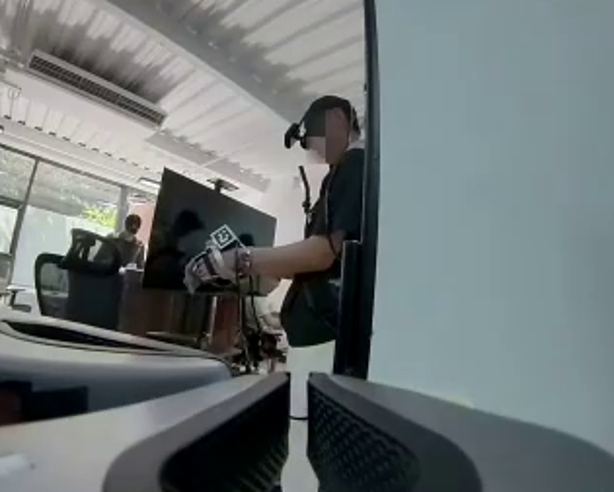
For the log: distance between the surface at <275, 268> and the surface at <480, 114>? Answer in m. Number only.

0.660

does the surface at <480, 114> exceed 0.6 m in distance from the camera

nope

I want the one farther from the camera, the surface at <275, 268> or the surface at <398, 260>.

surface at <275, 268>

Measure the straight-line distance from the surface at <221, 327> to the surface at <106, 151>. Answer in m. Number only.

3.686

depth of the surface at <106, 151>
Answer in m. Number only.

3.888

